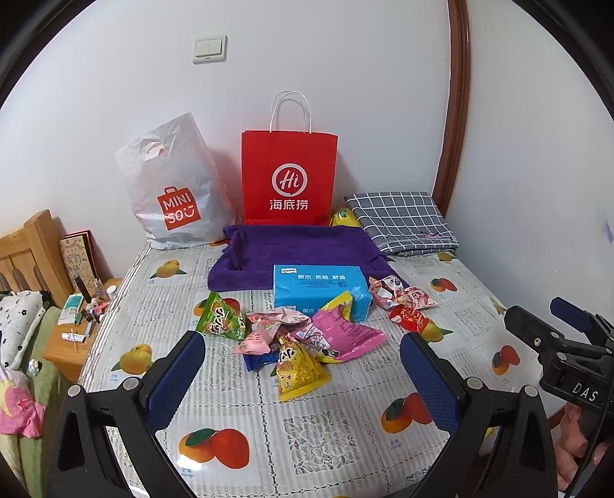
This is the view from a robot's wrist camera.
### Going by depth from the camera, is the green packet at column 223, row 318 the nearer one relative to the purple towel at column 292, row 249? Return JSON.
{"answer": true}

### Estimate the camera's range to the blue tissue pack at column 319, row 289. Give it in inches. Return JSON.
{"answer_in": 14.2}

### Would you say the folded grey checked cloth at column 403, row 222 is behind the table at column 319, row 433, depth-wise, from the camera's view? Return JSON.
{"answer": true}

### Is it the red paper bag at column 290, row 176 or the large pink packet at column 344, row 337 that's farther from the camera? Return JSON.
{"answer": "red paper bag"}

